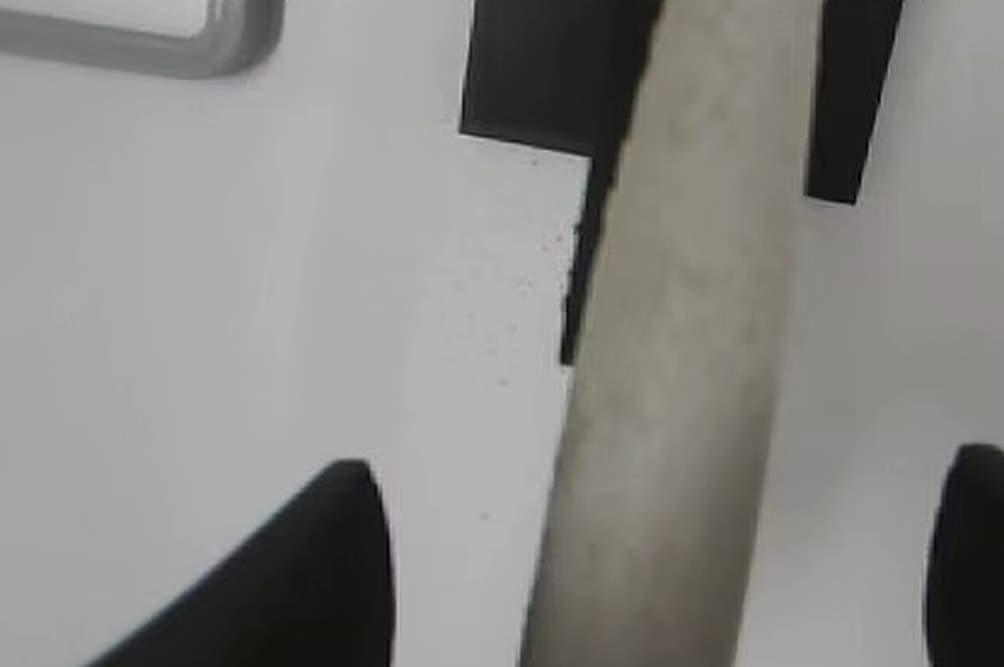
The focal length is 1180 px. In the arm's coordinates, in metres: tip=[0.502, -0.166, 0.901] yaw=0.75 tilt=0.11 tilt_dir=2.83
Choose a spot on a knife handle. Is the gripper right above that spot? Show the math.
Knife handle: at (673, 375)
Spot straight below the gripper: (665, 554)
Offset right in the picture: about 0.001 m
Offset up in the picture: about 0.029 m
Picture right, in the arm's axes = (cos(yaw), sin(yaw)) = (cos(0.75), sin(0.75)) = (0.732, 0.682)
Picture up, in the arm's axes = (-sin(yaw), cos(yaw)) = (-0.682, 0.732)
Move = offset right * picture right + offset up * picture up = 0.001 * (0.732, 0.682) + 0.029 * (-0.682, 0.732) = (-0.019, 0.022) m
Target = tip + move = (0.502, -0.166) + (-0.019, 0.022) = (0.483, -0.144) m
Distance to move = sqrt((-0.019)^2 + 0.022^2) = 0.029 m
Lined up (within 0.02 m)? 0.029 >= 0.02, so no
